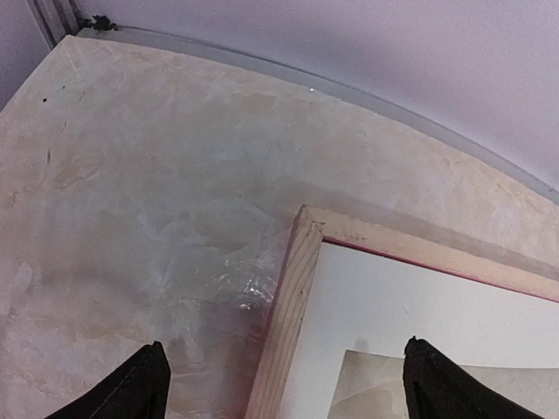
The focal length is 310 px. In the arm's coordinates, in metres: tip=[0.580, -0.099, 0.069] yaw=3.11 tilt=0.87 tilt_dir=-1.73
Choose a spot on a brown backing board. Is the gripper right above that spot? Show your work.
Brown backing board: at (317, 224)
Going straight down, the gripper lands at: (272, 355)
Offset right in the image ≈ 0.023 m
Offset up in the image ≈ 0.062 m
Image right, in the arm's axes = (cos(yaw), sin(yaw)) = (cos(3.11), sin(3.11)) = (-1.000, 0.032)
Image up, in the arm's axes = (-sin(yaw), cos(yaw)) = (-0.032, -1.000)
Move = offset right × image right + offset up × image up = 0.023 × (-1.000, 0.032) + 0.062 × (-0.032, -1.000) = (-0.025, -0.061) m
New position = tip + move = (0.580, -0.099) + (-0.025, -0.061) = (0.555, -0.160) m
Distance to move = √((-0.025)² + (-0.061)²) = 0.066 m
Lined up (within 0.02 m)? 0.066 ≥ 0.02, so no
